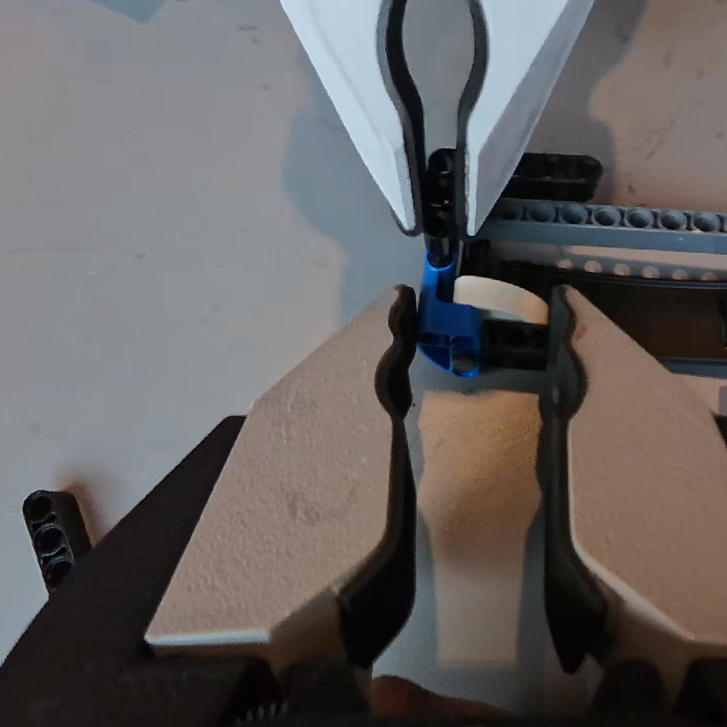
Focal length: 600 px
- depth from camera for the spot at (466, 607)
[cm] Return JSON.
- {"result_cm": 13.9}
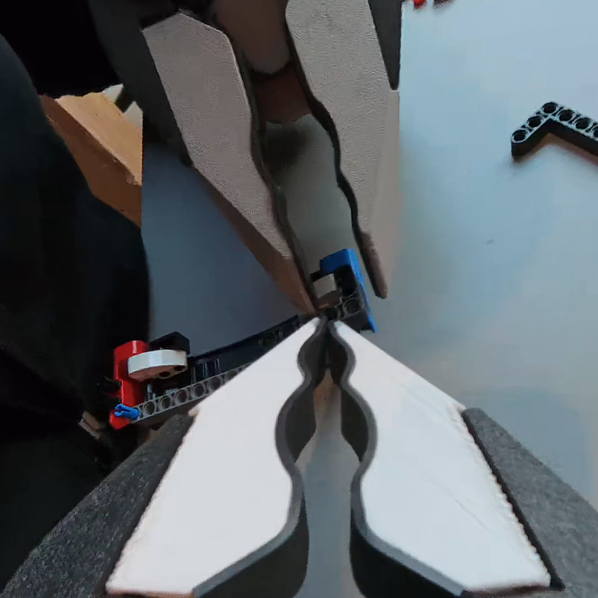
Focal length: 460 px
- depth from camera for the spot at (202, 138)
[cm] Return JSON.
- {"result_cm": 15.9}
